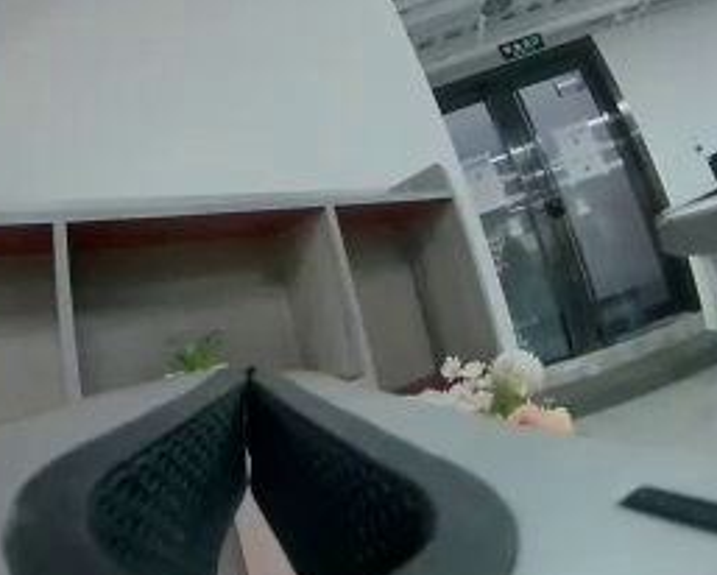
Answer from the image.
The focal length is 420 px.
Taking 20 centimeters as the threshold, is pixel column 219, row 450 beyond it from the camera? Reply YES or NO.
NO
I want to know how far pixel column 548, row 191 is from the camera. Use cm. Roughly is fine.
About 331 centimeters from the camera.
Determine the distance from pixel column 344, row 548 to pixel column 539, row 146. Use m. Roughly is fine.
Around 3.71 meters, point to point.
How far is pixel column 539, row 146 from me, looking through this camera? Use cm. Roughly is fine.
I'd estimate 330 centimeters.
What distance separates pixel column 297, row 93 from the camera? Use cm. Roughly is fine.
Somewhere near 83 centimeters.
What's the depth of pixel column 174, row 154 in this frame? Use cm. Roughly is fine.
It's 88 centimeters away.
